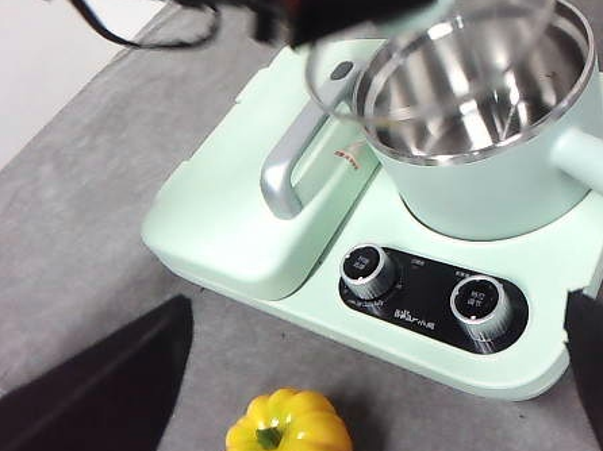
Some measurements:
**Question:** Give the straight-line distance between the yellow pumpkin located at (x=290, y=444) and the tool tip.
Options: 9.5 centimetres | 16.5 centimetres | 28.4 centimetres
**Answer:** 28.4 centimetres

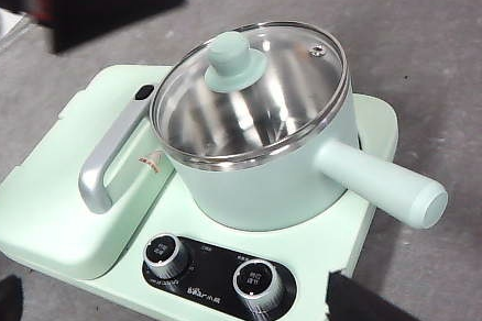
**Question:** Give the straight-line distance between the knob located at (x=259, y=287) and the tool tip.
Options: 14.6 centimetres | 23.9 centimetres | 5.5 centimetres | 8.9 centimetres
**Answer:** 23.9 centimetres

